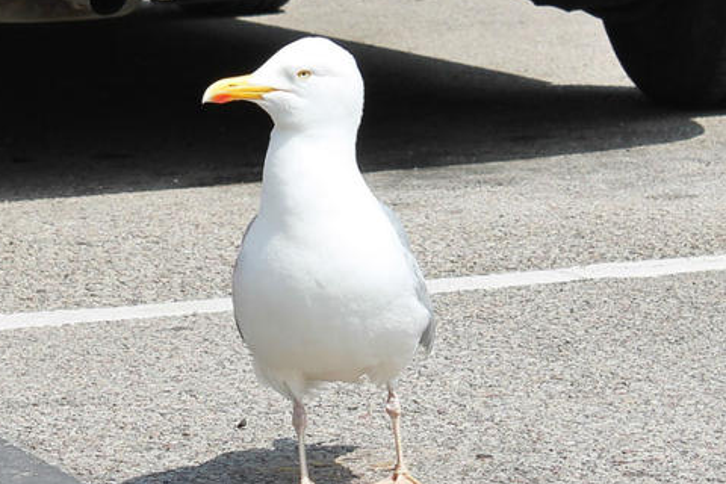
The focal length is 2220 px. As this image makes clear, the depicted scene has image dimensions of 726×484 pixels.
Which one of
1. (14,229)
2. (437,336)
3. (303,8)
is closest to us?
(437,336)

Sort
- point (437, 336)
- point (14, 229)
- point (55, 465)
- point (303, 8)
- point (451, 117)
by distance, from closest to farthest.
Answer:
point (55, 465) → point (437, 336) → point (14, 229) → point (451, 117) → point (303, 8)

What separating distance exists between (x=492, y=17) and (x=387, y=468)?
17.9ft

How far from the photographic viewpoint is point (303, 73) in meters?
3.12

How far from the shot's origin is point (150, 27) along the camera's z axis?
8.46 meters

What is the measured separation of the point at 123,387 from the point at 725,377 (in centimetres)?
100

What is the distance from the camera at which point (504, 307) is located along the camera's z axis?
417cm

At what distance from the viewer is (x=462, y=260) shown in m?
4.55

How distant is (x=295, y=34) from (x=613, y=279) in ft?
13.4

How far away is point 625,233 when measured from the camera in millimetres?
4738

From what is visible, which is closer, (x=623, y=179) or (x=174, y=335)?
(x=174, y=335)

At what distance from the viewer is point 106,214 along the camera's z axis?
16.6ft

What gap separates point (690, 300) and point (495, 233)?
2.22 feet

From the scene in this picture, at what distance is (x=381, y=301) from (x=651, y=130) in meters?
3.07

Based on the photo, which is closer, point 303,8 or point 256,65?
point 256,65

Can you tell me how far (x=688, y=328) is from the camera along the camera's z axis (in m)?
3.99

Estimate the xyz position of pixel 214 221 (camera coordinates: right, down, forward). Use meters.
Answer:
(-0.33, -0.05, 4.96)

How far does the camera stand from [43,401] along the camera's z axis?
11.9 ft

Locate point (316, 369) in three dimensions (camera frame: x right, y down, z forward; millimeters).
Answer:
(-65, 179, 3106)

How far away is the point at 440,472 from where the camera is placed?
325 centimetres

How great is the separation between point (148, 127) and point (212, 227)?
1479 millimetres

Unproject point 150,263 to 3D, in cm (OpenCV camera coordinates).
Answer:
(-44, 5, 456)

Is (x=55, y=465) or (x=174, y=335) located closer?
(x=55, y=465)
